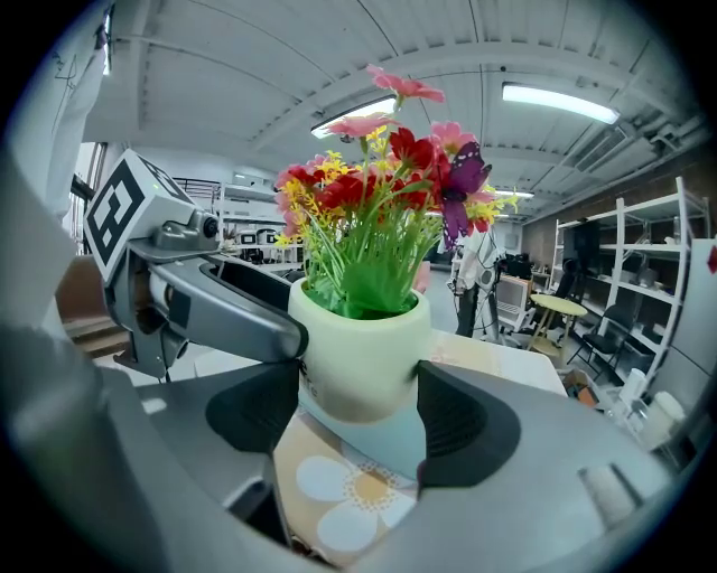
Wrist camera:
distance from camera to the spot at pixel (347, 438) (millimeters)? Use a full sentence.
Along the camera's viewing axis, the spot at pixel (347, 438) is 193 mm out.
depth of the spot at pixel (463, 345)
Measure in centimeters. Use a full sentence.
From where the picture was taken, the spot at pixel (463, 345) is about 45.2 cm away.
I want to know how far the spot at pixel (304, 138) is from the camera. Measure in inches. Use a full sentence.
The spot at pixel (304, 138) is at a depth of 91.5 in.
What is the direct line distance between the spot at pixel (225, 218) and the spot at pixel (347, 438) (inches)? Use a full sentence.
distance from the spot at pixel (225, 218) to the spot at pixel (347, 438) is roughly 104.3 in
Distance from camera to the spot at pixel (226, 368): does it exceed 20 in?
no
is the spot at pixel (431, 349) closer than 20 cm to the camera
no
